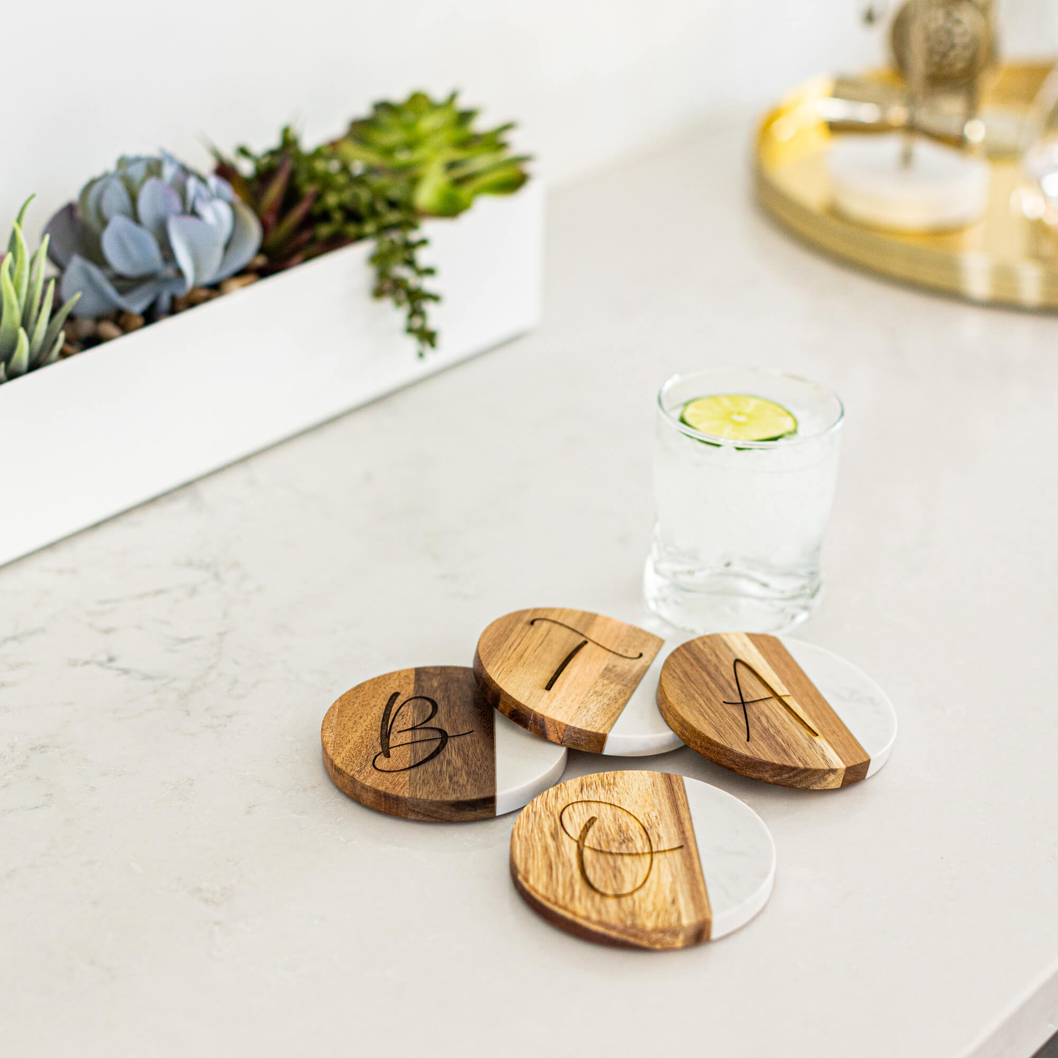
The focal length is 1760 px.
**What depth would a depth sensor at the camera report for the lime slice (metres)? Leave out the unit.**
0.745

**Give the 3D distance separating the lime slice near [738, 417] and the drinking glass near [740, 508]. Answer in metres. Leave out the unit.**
0.039

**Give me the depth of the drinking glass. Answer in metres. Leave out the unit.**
0.744

